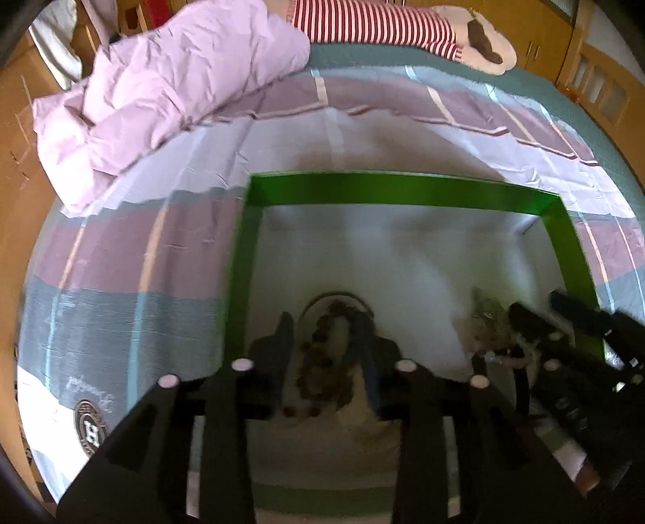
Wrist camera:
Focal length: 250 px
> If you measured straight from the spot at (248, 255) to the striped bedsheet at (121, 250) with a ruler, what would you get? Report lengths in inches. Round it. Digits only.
8
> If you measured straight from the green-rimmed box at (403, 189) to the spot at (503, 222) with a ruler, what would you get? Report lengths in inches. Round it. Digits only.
5
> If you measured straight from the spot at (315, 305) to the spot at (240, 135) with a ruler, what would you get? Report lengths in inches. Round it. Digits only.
10
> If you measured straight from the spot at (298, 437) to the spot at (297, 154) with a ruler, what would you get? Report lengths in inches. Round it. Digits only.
11
